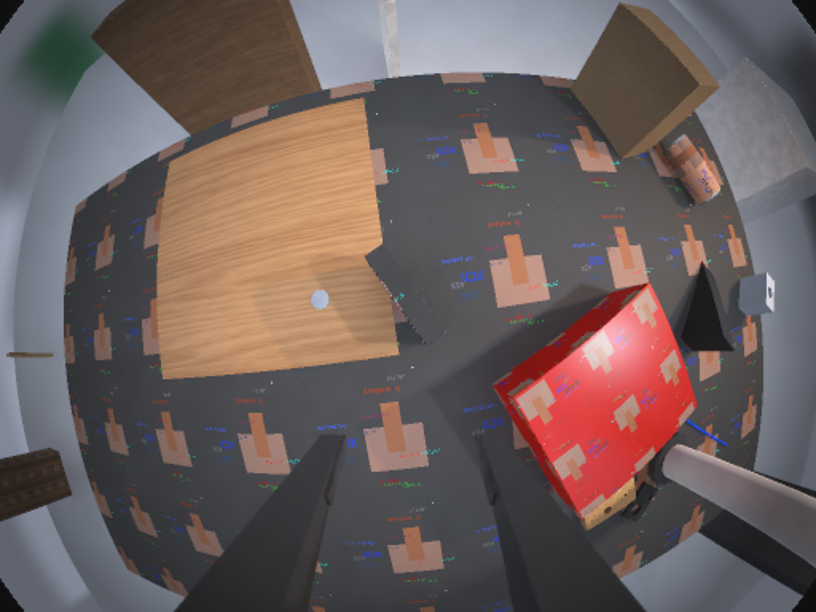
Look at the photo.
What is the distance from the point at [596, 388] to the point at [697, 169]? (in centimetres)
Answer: 44.9 cm
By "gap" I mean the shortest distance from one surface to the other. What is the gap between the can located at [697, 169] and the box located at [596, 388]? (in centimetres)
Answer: 29.4 cm
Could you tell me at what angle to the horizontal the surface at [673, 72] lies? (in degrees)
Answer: 90 deg
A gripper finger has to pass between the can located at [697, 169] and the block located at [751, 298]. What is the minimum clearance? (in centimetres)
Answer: 18.8 cm
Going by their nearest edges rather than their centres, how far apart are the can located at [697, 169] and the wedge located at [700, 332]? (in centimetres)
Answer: 10.4 cm
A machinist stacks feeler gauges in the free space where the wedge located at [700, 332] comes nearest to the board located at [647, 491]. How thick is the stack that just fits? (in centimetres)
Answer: 22.8 cm
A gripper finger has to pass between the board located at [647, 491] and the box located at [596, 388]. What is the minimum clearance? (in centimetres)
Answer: 11.5 cm
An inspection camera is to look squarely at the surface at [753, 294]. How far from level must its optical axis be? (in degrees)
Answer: 0 deg
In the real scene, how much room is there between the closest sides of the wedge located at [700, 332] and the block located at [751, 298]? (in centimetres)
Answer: 11.1 cm
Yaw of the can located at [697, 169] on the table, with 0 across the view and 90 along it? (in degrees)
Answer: 55 deg
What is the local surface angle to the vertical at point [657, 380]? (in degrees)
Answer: 90 deg
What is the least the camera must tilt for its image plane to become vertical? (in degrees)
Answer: 84 deg
